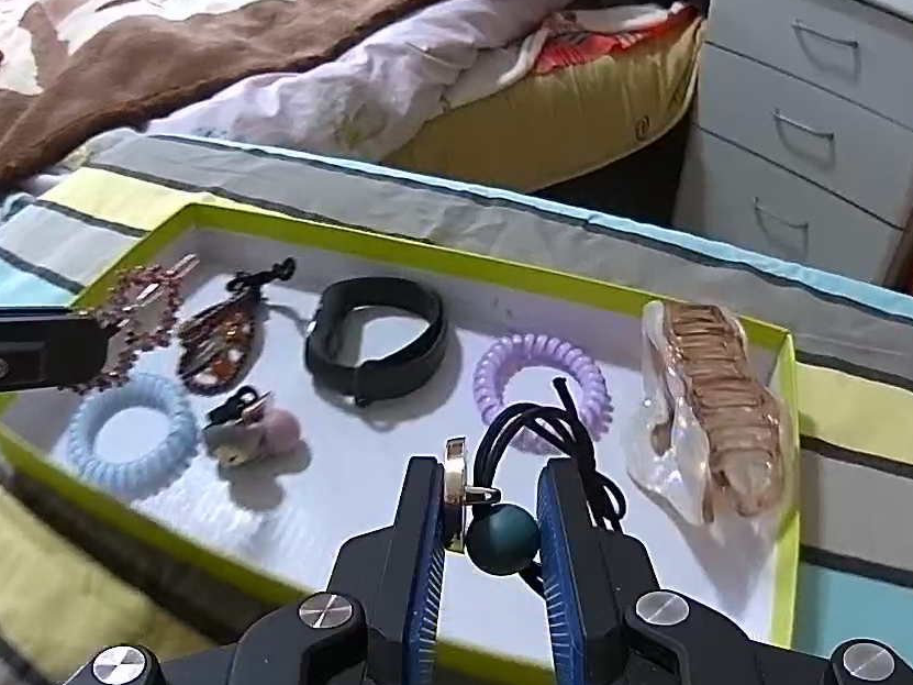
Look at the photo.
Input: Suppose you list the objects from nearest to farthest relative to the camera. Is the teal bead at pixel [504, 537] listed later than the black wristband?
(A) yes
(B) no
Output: B
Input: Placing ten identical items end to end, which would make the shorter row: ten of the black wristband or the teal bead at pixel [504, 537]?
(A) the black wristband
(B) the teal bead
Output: B
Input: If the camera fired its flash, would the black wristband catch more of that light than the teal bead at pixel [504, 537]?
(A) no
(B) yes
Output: A
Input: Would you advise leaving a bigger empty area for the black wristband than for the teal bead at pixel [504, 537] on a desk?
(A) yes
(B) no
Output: A
